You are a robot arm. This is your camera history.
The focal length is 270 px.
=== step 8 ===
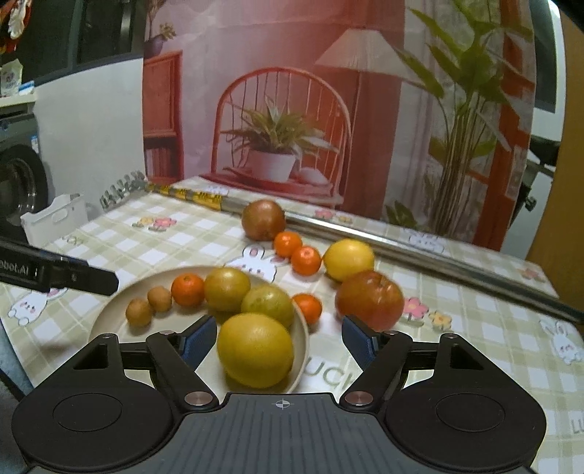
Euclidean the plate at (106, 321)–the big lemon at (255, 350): 15.9 cm
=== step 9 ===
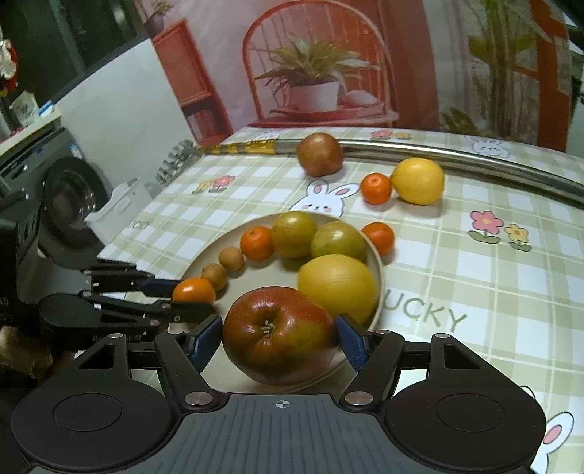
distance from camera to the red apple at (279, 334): 11.7 cm
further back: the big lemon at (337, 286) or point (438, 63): point (438, 63)
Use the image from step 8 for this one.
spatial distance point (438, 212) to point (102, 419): 77.8 cm
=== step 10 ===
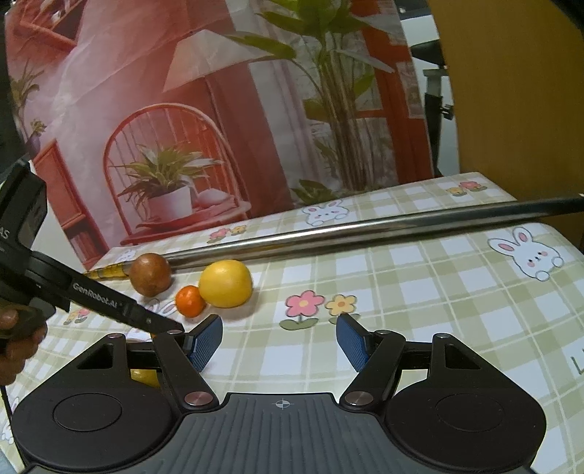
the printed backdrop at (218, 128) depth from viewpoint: 61.3 cm
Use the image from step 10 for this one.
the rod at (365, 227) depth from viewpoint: 32.2 cm
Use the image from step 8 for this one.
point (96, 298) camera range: 27.3 cm
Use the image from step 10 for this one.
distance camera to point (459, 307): 20.4 cm
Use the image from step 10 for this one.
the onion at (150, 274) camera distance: 35.7 cm
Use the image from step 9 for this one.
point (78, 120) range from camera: 106.8 cm
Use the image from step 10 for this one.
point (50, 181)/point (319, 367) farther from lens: point (50, 181)
